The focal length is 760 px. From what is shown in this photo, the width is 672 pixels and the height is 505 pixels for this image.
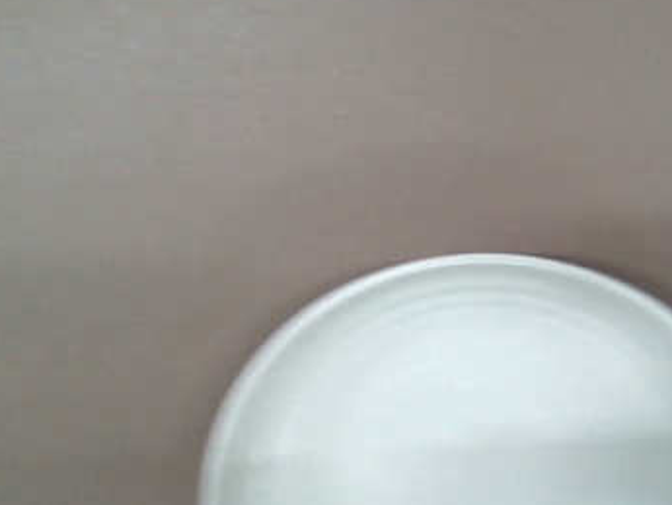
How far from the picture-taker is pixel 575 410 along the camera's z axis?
0.840 feet

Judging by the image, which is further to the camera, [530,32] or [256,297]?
[256,297]

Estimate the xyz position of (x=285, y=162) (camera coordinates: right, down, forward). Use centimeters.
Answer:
(-1.7, -3.0, 26.9)

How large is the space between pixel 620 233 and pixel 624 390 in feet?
0.18

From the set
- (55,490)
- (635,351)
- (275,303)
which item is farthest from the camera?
(55,490)

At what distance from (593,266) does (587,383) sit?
4.1cm

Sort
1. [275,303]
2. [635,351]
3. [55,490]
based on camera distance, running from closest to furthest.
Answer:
1. [635,351]
2. [275,303]
3. [55,490]

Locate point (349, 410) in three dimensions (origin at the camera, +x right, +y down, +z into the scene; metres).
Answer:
(0.005, 0.057, 0.272)

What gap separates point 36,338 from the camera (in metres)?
0.30

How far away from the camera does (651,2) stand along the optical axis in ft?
0.78

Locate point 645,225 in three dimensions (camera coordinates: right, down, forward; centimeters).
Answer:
(10.5, -1.0, 24.7)

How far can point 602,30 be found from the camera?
0.24 meters

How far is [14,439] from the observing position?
308 millimetres

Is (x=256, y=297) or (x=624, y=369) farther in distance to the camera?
(x=256, y=297)

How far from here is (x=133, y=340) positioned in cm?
29.1

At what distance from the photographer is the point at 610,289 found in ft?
0.76

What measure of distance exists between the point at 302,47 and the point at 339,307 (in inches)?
3.43

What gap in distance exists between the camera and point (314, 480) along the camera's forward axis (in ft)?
0.92

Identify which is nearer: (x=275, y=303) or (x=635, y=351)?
(x=635, y=351)

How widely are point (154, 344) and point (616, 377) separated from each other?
0.17 metres

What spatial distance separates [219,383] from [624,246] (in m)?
0.16

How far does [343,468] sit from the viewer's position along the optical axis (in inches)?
10.91

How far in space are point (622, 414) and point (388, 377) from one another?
84 millimetres
